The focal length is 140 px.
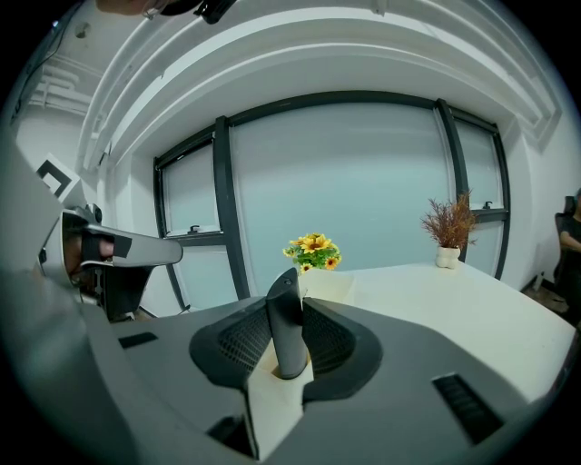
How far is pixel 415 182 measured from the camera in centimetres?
68.3

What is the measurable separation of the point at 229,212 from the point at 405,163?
3.942ft

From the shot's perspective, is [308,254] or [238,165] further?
[238,165]

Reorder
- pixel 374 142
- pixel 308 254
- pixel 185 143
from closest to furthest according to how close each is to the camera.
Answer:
pixel 308 254 → pixel 374 142 → pixel 185 143

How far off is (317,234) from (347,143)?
0.689 metres

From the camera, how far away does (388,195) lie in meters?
0.738

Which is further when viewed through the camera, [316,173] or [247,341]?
[316,173]

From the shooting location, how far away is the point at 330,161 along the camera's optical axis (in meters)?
0.778

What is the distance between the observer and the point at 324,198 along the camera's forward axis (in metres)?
0.821

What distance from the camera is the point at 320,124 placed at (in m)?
0.752

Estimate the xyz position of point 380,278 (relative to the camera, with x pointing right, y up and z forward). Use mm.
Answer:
(317, -166, 423)

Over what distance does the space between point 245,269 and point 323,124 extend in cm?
114.4

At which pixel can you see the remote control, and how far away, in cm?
(285, 329), 9.5 cm

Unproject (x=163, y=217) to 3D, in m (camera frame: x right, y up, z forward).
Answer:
(-1.280, 0.141, 1.086)

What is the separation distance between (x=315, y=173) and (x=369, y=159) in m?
0.353

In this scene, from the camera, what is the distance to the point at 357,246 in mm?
823

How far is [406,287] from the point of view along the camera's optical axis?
33.4 centimetres

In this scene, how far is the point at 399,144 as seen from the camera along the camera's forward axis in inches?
26.23
